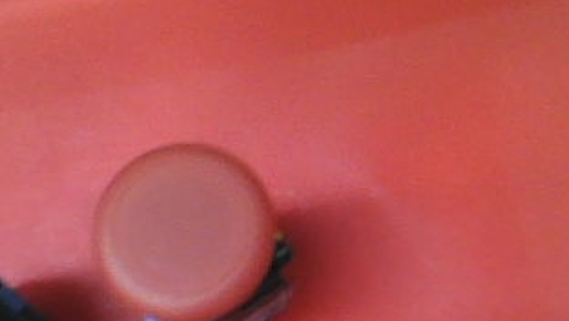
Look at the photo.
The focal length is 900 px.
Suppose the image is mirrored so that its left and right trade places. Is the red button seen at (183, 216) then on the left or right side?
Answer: right
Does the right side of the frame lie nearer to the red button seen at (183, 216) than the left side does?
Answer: no
